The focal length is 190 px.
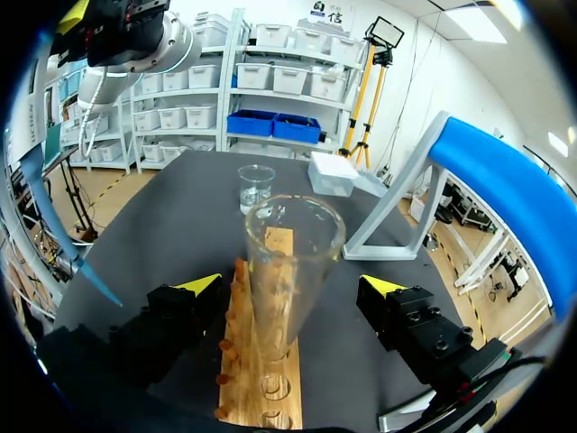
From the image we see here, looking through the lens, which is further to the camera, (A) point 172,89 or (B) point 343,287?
(A) point 172,89

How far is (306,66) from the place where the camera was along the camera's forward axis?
1.559m

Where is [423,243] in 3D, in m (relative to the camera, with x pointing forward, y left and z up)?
(1.625, -1.364, -0.338)

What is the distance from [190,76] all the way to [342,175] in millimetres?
1790

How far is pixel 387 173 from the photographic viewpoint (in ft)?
7.861

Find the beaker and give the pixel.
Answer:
[258,188]

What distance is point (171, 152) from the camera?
1.659 metres

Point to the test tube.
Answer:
(290,271)

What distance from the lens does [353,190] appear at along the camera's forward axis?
51.4 centimetres

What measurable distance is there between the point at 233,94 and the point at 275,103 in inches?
20.00

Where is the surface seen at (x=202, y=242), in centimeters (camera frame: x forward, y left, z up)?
(28.5, 14.8, -5.2)

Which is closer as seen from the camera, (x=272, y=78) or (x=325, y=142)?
(x=272, y=78)

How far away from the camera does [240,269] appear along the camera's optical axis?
0.236 m

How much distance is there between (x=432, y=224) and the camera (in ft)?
5.391

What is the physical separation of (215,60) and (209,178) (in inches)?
77.40

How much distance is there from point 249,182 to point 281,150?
1.776 m

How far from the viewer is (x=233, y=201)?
0.388 metres

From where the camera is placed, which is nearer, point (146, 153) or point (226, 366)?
point (226, 366)

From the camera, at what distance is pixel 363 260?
1.013 feet
